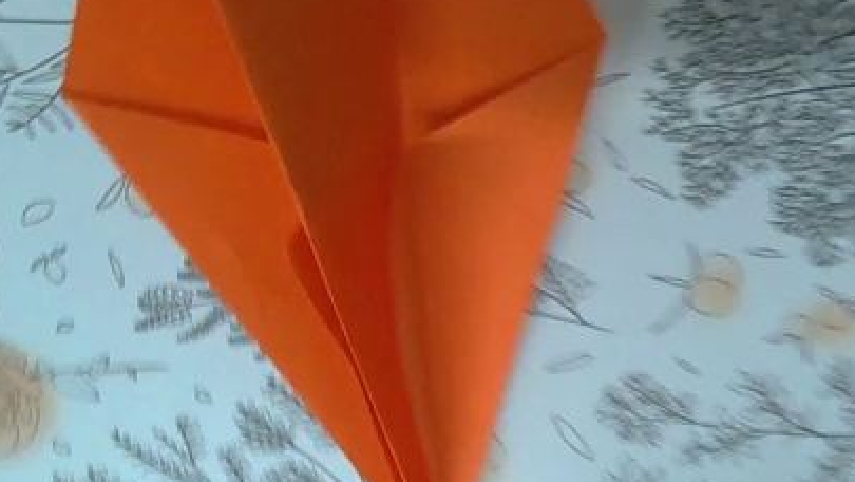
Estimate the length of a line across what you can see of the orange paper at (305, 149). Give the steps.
Actual span ≈ 11.1 cm
Endpoints: (77, 109), (559, 194)
Span in the image = √((559 - 77)² + (194 - 109)²) = 489 px
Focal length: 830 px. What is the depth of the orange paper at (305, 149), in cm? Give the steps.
Distance from the camera = focal length × actual span / span in the image = 830 × 11.1 / 489 = 18.8 cm
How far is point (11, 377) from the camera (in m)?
0.20
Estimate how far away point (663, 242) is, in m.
0.19
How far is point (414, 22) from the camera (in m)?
0.18
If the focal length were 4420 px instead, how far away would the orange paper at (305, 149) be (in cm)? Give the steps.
Distance from the camera = focal length × actual span / span in the image = 4420 × 11.1 / 489 = 100.3 cm
